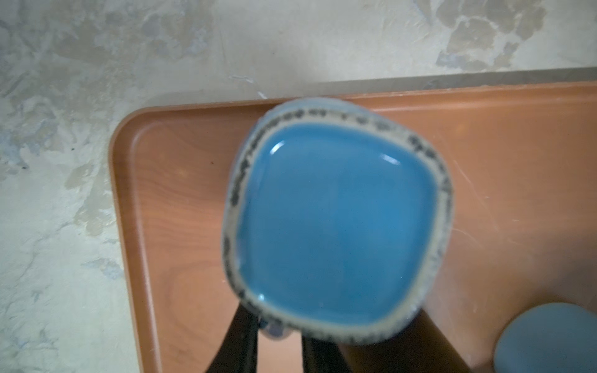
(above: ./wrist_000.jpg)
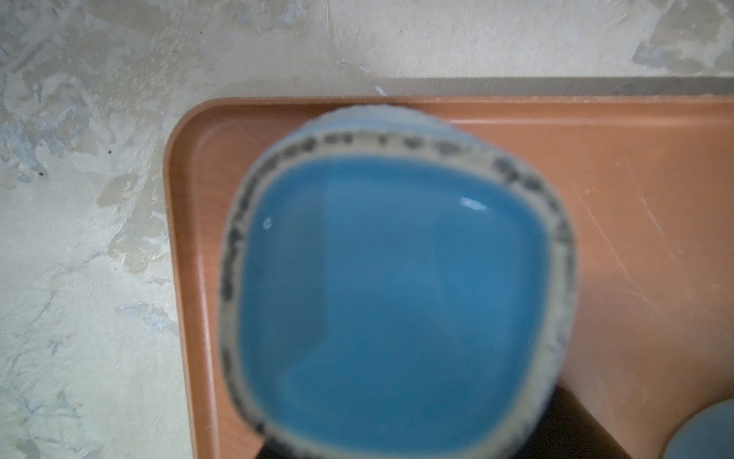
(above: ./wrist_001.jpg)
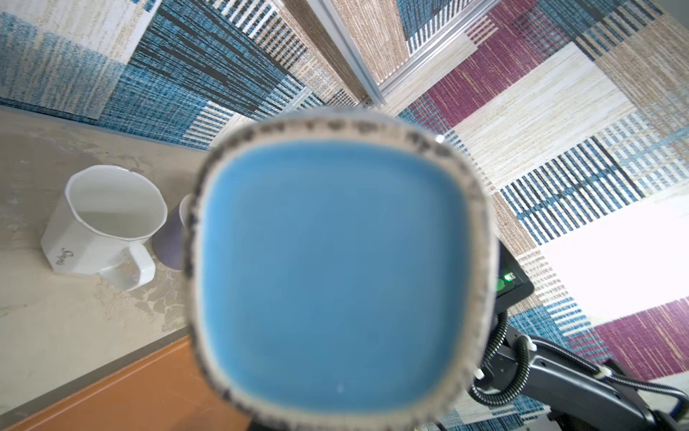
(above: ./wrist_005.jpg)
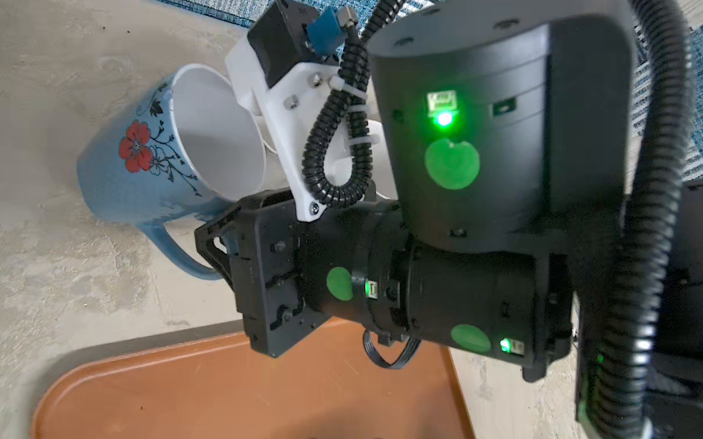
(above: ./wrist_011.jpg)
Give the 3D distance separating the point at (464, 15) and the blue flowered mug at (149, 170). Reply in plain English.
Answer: Around 0.178 m, point to point.
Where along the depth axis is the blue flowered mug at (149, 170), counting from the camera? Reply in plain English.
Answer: It's about 0.219 m away.
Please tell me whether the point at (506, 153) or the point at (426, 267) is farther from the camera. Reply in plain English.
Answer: It would be the point at (426, 267).
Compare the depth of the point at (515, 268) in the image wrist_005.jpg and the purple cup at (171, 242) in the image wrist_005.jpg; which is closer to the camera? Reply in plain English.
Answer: It looks like the point at (515, 268) in the image wrist_005.jpg is nearer.
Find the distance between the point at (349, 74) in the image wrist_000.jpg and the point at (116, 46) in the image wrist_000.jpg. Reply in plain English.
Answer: My estimate is 0.164 m.
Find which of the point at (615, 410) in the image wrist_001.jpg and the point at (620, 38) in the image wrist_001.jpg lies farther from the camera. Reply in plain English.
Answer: That would be the point at (615, 410) in the image wrist_001.jpg.
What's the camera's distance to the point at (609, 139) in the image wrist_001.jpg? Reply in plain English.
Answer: The camera is 0.136 m from the point at (609, 139) in the image wrist_001.jpg.
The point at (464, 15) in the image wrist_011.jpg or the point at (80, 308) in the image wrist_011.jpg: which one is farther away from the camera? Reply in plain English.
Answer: The point at (80, 308) in the image wrist_011.jpg lies farther out.
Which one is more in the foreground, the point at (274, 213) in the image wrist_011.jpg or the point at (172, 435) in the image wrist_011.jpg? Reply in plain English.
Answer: the point at (274, 213) in the image wrist_011.jpg
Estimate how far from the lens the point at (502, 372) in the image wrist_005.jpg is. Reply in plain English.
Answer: Approximately 0.264 m.
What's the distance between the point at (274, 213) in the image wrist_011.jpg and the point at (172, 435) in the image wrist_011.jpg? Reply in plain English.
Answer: My estimate is 0.205 m.
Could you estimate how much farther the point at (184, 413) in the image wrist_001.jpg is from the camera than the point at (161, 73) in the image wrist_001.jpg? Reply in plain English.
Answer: 0.038 m farther.
